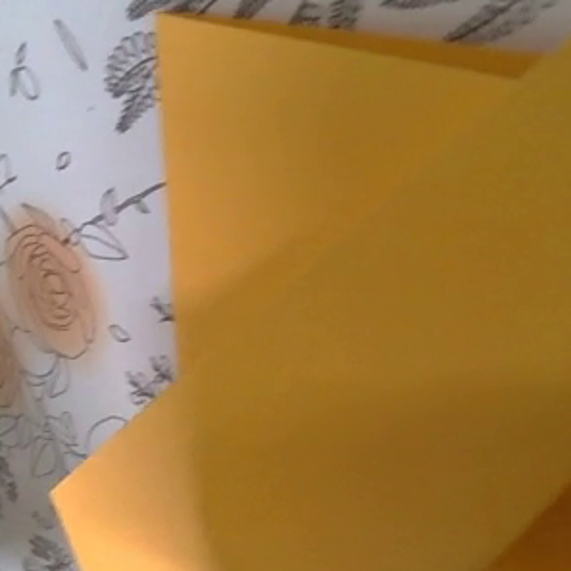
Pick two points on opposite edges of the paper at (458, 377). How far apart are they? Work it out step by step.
True size ~ 2.9 cm
Endpoints: (326, 252), (566, 480)
Size in the image = sqrt((566 - 326)**2 + (480 - 252)**2) = 331 px
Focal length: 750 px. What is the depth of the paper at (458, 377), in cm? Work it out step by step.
Depth = focal length * true size / size in the image = 750 * 2.9 / 331 = 6.6 cm
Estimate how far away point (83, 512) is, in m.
0.100
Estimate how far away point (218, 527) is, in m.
0.086
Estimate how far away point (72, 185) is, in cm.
12.2
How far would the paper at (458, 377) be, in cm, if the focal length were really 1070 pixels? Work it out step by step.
Depth = focal length * true size / size in the image = 1070 * 2.9 / 331 = 9.4 cm
